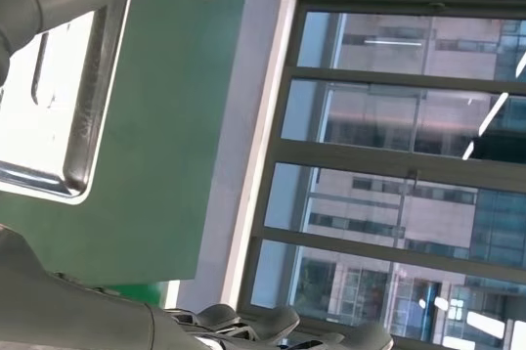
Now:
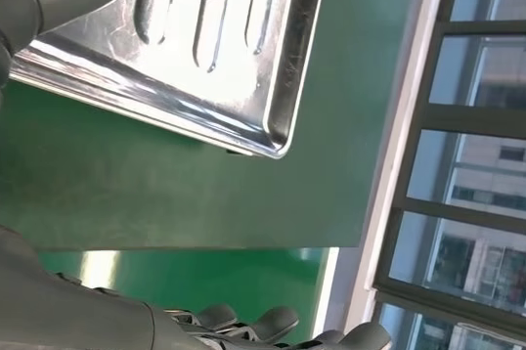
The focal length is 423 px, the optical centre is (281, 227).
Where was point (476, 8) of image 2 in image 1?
[321, 55]
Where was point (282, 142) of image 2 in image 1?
[80, 188]
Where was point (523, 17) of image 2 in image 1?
[361, 68]
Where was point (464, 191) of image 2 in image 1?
[324, 217]
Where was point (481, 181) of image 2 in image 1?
[337, 208]
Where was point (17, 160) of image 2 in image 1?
out of view
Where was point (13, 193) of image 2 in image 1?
out of view
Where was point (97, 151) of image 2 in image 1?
out of view
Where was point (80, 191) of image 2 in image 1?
out of view
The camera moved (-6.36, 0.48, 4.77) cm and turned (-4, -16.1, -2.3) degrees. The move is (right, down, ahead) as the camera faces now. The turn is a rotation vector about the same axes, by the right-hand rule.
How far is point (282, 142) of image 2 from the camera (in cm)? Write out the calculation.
In image 1: (80, 188)
Lens distortion: small
With the camera's turn undone = (80, 188) rotated by (4, 16.1, 2.3) degrees = (213, 157)
Disparity in x = 213 - 282 = -69 px
Pixels from centre = 213 - 281 = -68 px
Depth = (focal length * move right - pixels from centre * move ahead) / disparity = (423 * (-6.36) - (-68) * 4.77) / (-69) = (-2690.28 - (-324.36)) / (-69) = -2365.92 / (-69) = 34.3 cm
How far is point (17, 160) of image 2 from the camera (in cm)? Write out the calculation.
In image 1: out of view, so can't triangulate
Depth ≈ 26.6 cm
